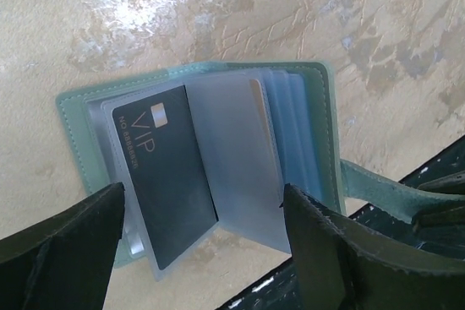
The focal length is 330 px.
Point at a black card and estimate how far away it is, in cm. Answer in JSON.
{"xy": [166, 179], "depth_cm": 17.0}
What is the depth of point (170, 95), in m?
0.169
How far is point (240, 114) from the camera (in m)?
0.155
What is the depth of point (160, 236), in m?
0.168
